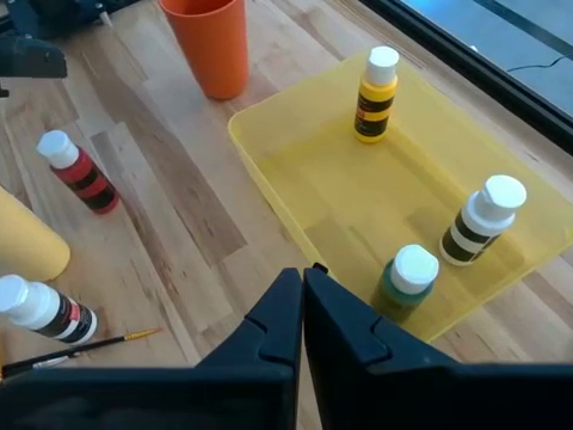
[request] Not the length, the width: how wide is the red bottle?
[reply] 3.3 cm
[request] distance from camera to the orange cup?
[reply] 36.2 cm
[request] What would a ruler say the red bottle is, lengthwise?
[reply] 9.8 cm
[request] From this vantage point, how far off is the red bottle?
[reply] 34.5 cm
